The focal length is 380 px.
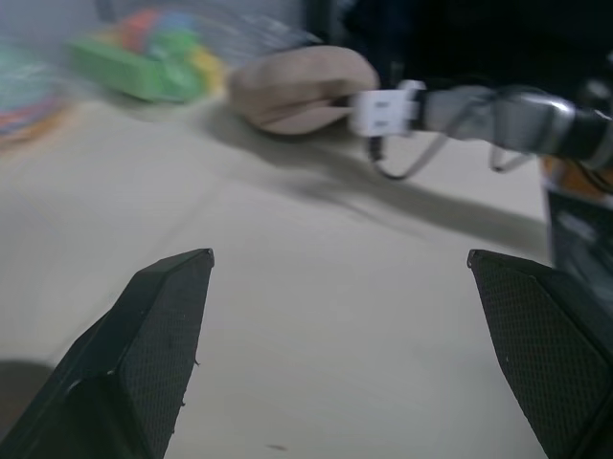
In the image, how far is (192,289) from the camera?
8.7 cm

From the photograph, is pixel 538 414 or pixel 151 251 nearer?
pixel 538 414

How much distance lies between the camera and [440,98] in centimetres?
39.6

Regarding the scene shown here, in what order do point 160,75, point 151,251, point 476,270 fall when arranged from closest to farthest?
point 476,270 → point 151,251 → point 160,75

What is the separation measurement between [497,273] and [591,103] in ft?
1.255

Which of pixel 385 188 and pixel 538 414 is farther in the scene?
pixel 385 188

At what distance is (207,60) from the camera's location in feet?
2.059

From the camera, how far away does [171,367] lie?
73 millimetres

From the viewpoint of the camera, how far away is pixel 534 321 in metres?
0.073

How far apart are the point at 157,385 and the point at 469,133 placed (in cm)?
40.1

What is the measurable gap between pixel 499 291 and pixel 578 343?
0.025 meters

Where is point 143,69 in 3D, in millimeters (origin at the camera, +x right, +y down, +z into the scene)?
(-259, -258, 596)

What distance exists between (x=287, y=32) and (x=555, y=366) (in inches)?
31.46

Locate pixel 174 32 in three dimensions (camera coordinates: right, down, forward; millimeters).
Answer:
(-211, -320, 601)

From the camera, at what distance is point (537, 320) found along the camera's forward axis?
0.072 meters

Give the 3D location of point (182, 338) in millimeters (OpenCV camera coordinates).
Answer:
(-26, 23, 79)

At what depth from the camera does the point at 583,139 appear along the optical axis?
0.348m

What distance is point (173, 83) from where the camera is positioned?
60.4cm

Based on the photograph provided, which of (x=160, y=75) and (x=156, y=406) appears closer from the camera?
(x=156, y=406)

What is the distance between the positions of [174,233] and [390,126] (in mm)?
260

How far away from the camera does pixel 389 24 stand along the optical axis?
0.810 meters

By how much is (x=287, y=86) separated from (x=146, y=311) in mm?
478

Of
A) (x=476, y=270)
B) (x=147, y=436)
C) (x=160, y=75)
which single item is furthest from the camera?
(x=160, y=75)
